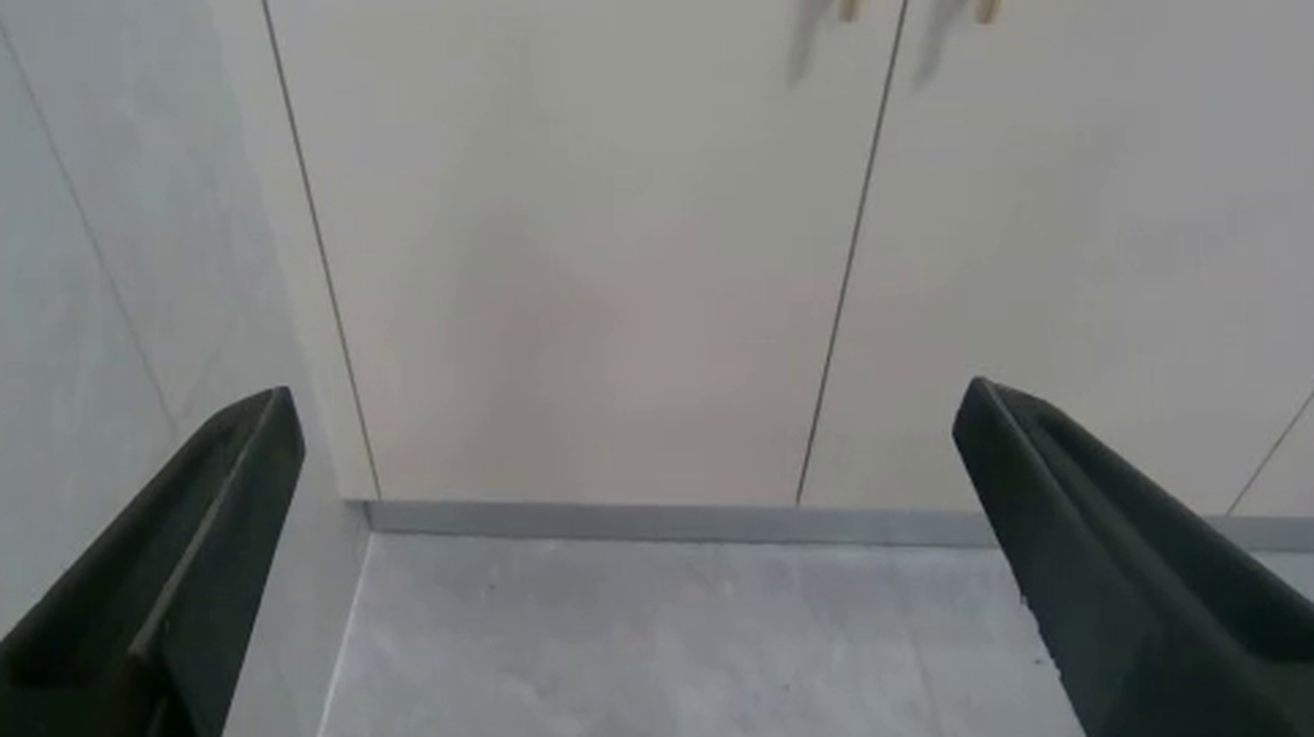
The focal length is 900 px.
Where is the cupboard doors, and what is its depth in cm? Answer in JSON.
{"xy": [599, 194], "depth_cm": 62.6}
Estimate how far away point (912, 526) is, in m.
0.93
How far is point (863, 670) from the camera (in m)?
0.86
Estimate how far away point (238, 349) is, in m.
0.60
